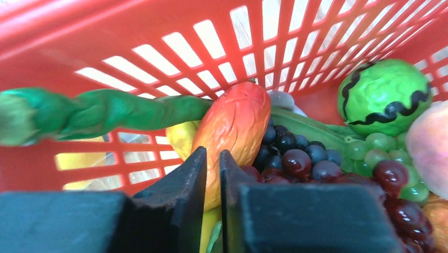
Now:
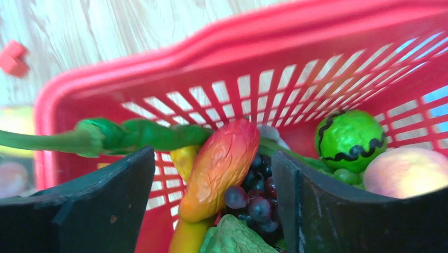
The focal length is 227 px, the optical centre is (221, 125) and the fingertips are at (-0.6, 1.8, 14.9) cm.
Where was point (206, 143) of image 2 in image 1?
[204, 117]
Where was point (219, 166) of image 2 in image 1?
[222, 143]
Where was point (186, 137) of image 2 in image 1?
[178, 111]
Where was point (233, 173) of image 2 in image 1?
[242, 150]
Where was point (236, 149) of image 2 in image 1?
[242, 120]
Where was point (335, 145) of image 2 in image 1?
[365, 106]
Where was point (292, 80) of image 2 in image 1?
[308, 16]
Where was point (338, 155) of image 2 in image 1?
[369, 117]
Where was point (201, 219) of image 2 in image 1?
[208, 208]
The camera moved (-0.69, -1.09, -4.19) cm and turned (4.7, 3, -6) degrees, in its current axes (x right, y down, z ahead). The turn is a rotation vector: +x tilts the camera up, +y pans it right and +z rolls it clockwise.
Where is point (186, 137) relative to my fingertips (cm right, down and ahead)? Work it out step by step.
In image 1: (178, 111)
Lens distortion: small
Without the rotation = (178, 111) rotated by (-4.7, -3, 6) degrees = (166, 124)
Disparity in x = 166 - 186 = -20 px
Pixels from centre = 166 - 221 = -55 px
Depth = (focal length · move right - pixels from centre · move ahead) / disparity = (227 · (-0.69) - (-55) · (-4.19)) / (-20) = (-156.63 - 230.45) / (-20) = -387.08 / (-20) = 19.4 cm
Right of the camera = (x - centre x) · depth / focal length = (186 - 221) · 19.4 / 227 = -3.0 cm
Down from the camera = (y - centre y) · depth / focal length = (137 - 125) · 19.4 / 227 = 1.0 cm
From the fingertips = (right, down, depth) - fingertips = (-3.0, 1.0, 19.4) - (-0.6, 1.8, 14.9) = (-2.4, -0.8, 4.5) cm
Would the fingertips close on that exact spot? no
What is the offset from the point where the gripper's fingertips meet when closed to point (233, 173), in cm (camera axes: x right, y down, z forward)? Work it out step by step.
In image 1: (242, 150)
Lens distortion: small
Without the rotation = (242, 150) rotated by (-4.7, -3, 6) degrees = (227, 170)
Disparity in x = 227 - 233 = -6 px, too small to triangulate
Estimated depth ≈ 19.7 cm
Right of the camera = (x - centre x) · depth / focal length = (233 - 221) · 19.7 / 227 = 1.0 cm
Down from the camera = (y - centre y) · depth / focal length = (173 - 125) · 19.7 / 227 = 4.2 cm
From the fingertips = (right, down, depth) - fingertips = (1.0, 4.2, 19.7) - (-0.6, 1.8, 14.9) = (1.6, 2.4, 4.8) cm
Would the fingertips close on that exact spot? no
